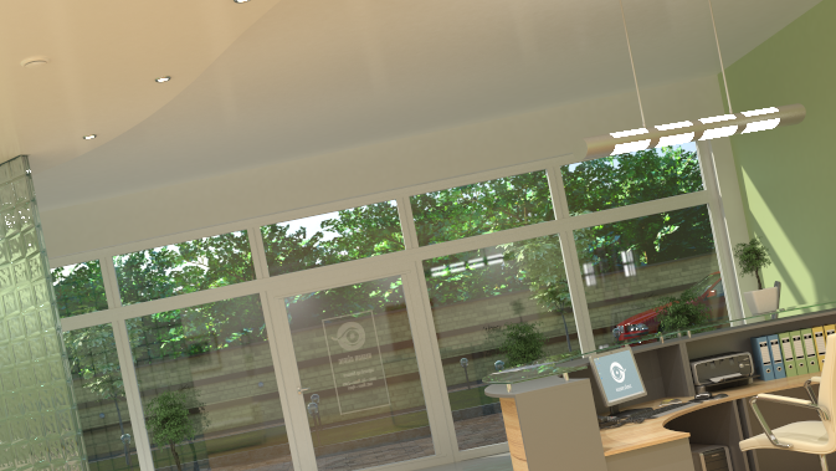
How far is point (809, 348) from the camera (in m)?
7.12
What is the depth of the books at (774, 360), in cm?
720.6
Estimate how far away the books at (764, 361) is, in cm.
721.6
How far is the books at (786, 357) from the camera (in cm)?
719.3
